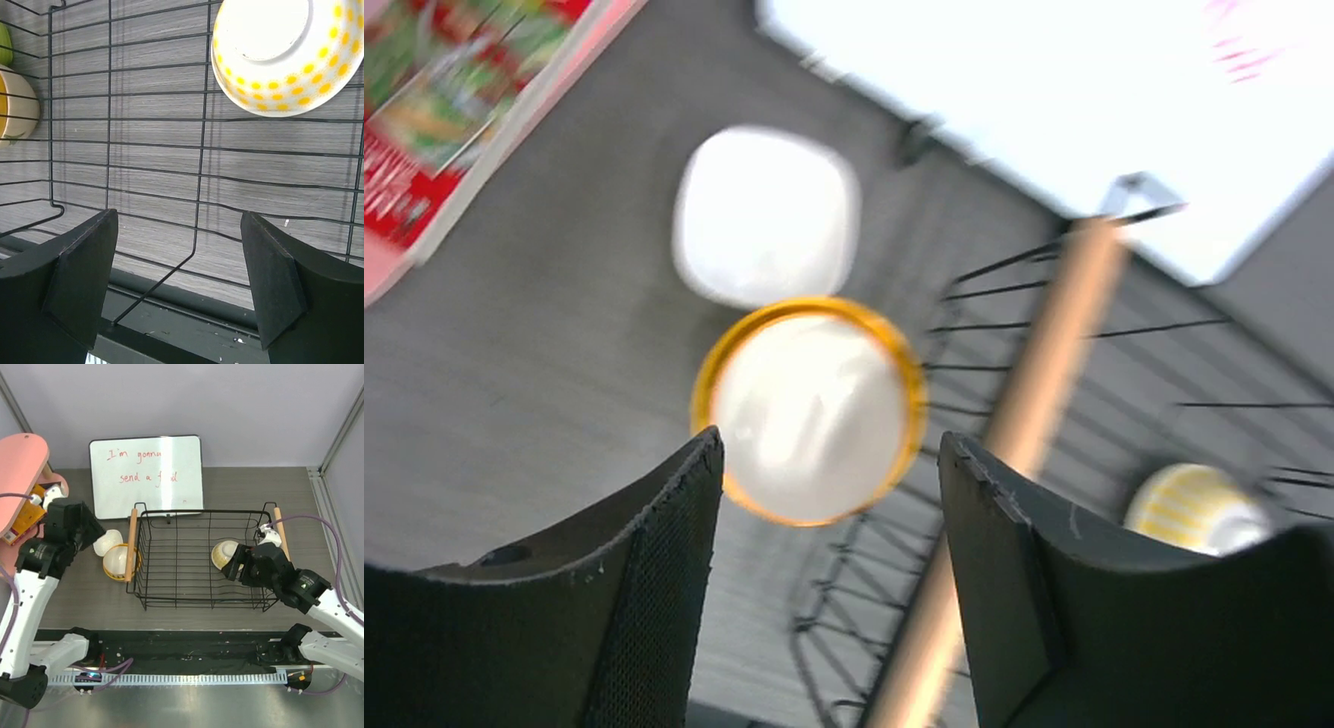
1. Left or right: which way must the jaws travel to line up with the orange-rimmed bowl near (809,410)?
left
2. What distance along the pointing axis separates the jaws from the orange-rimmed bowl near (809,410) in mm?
94
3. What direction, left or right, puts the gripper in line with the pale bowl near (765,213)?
left
